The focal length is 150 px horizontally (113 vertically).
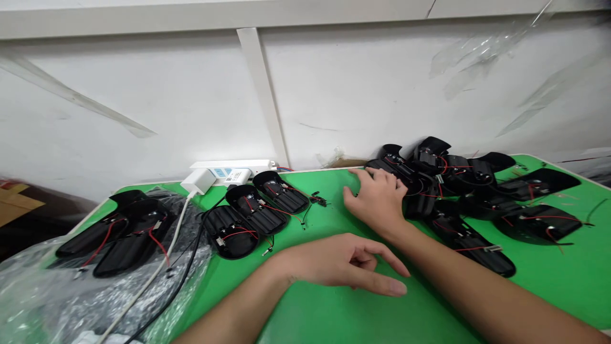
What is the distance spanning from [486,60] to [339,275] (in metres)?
0.48

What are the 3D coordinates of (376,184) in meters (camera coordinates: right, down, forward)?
(0.117, 0.029, 0.261)

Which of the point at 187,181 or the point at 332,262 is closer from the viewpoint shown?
the point at 332,262

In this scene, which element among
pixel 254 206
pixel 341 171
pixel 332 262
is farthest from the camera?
pixel 341 171

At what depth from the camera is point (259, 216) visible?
27.5 cm

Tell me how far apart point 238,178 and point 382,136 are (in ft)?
1.20

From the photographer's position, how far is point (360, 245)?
0.19m

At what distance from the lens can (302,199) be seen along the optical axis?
0.30 meters

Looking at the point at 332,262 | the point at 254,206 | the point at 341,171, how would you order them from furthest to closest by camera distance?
the point at 341,171 > the point at 254,206 > the point at 332,262

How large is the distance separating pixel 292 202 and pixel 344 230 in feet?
0.40

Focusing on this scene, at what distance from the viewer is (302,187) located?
0.36 meters

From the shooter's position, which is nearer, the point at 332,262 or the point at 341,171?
the point at 332,262

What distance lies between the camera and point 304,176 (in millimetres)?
381

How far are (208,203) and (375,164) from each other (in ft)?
1.31

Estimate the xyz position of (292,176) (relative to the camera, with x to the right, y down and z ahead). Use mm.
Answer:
(-41, 13, 385)

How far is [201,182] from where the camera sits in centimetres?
33.4

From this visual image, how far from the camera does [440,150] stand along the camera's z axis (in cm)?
37.9

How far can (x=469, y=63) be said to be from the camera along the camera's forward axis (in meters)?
0.25

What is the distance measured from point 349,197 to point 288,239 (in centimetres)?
14.7

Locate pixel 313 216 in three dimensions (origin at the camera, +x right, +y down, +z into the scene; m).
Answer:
(0.010, 0.116, 0.300)

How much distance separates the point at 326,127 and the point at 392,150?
20.1cm

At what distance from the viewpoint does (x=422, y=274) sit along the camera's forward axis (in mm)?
203
